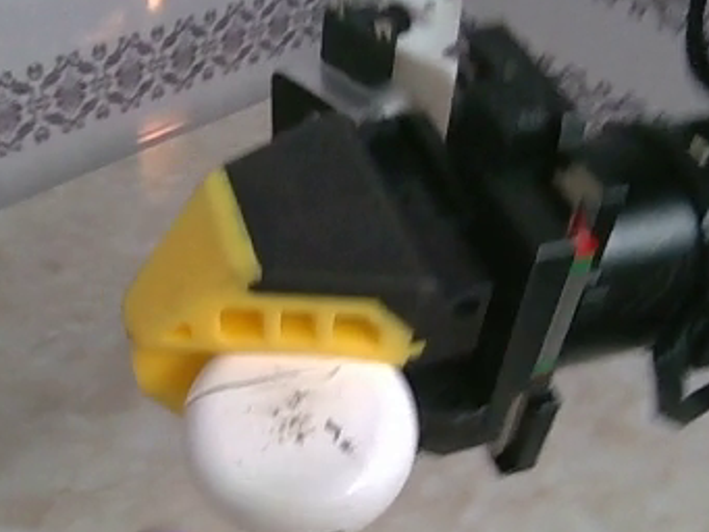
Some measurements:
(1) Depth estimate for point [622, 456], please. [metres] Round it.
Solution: 0.56
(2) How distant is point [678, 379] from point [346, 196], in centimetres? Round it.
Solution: 9
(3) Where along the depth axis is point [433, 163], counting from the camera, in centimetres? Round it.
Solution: 19
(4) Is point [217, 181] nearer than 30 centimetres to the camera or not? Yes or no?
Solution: yes
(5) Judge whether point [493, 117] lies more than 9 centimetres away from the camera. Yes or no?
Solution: yes
